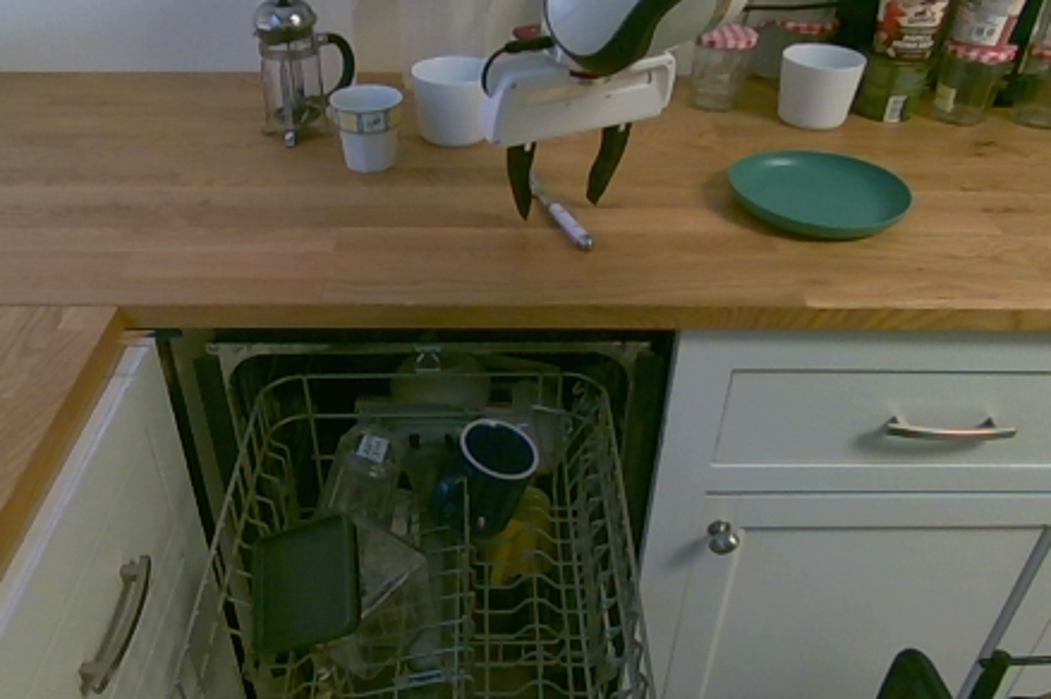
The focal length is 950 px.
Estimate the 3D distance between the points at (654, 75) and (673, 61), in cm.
2.2
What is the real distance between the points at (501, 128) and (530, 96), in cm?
3.7
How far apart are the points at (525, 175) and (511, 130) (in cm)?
6.5
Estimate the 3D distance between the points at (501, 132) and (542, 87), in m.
0.05
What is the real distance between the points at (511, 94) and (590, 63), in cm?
14.7
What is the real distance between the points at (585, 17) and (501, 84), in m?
0.16
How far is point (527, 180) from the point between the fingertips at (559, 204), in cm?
6.9
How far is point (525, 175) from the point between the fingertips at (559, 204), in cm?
7.6
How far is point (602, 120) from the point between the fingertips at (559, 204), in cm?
10.9
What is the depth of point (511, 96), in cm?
85.2
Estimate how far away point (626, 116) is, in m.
0.93
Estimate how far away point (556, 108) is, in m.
0.88
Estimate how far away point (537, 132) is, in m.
0.89
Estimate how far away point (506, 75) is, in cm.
83.9
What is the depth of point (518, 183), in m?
0.95
